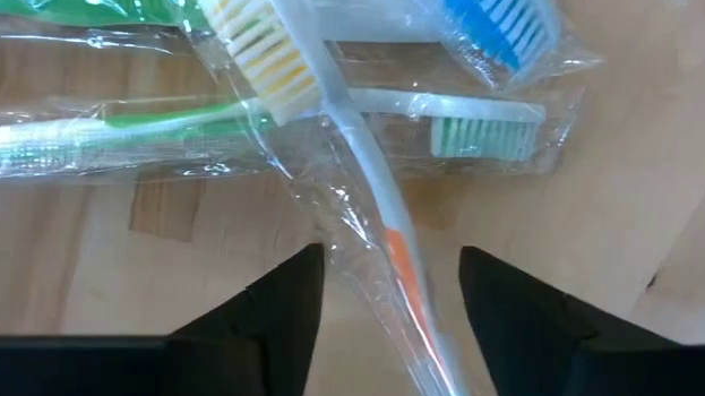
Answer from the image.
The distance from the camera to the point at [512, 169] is 0.109 m.
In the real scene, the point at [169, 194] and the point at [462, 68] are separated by 0.079 m, point to point.
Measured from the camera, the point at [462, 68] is 0.092 m away.
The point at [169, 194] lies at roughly 0.090 m from the camera.
